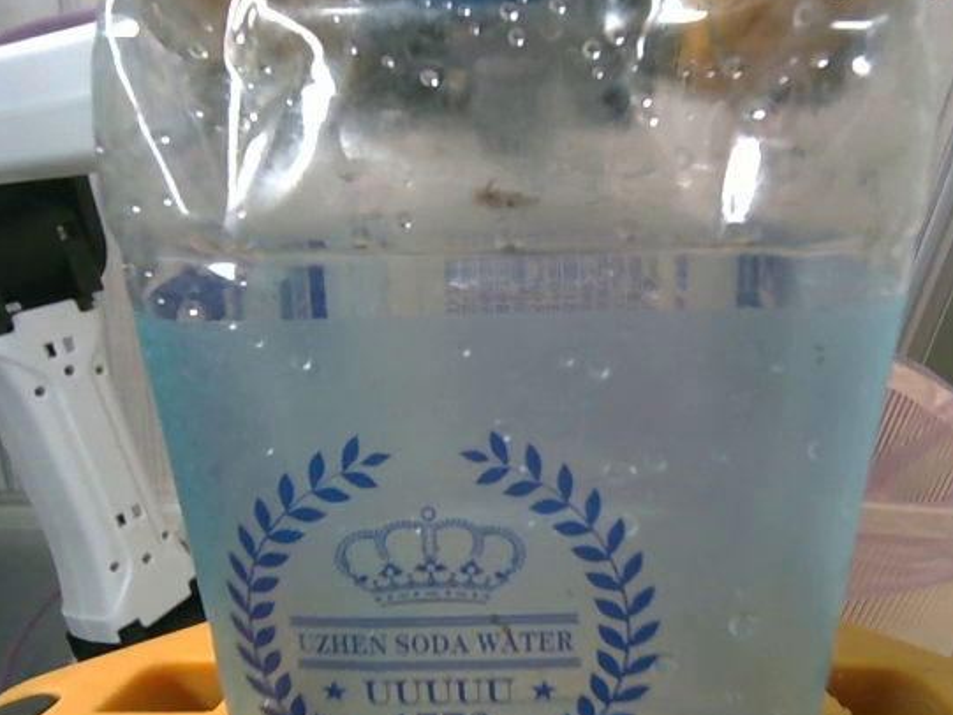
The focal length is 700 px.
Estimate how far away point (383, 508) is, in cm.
4.9
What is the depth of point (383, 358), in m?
0.046
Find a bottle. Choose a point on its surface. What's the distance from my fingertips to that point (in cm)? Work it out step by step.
Where the fingertips would meet: pixel (529, 621), depth ≈ 9.4 cm
Bottle: pixel (518, 247), depth ≈ 4.3 cm
Forward = object depth − fingertip depth = 4.3 − 9.4 = -5.1 cm
Right of the fingertips ≈ -0.1 cm
Down from the fingertips ≈ -4.2 cm
Total distance = √(forward² + right² + down²) = √((-5.1)² + (-0.1)² + (-4.2)²) = 6.6 cm
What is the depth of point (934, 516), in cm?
37.8
